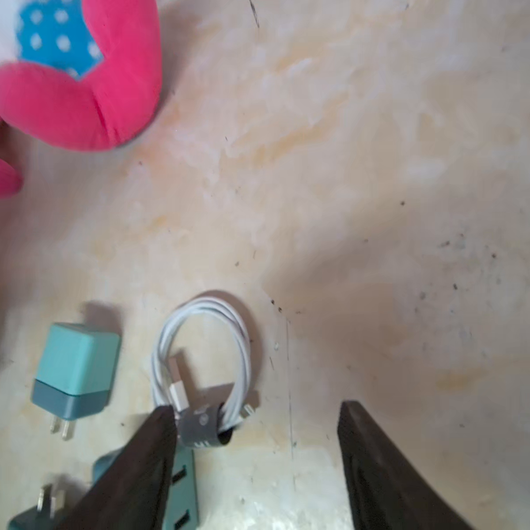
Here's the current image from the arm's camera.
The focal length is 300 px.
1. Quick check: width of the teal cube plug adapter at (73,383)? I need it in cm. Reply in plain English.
Just about 4.5 cm.
